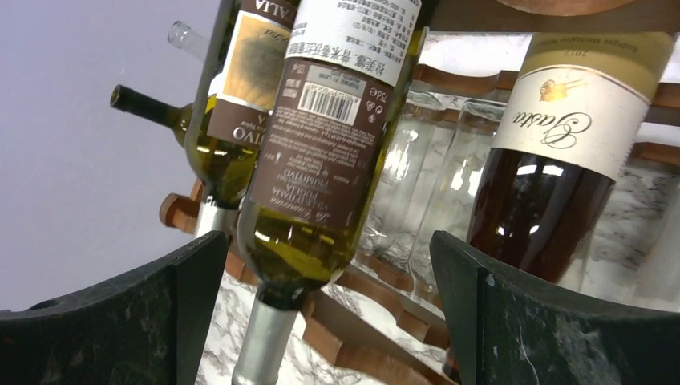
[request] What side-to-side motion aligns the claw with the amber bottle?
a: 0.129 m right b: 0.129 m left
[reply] a
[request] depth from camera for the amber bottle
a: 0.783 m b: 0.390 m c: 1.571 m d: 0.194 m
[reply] d
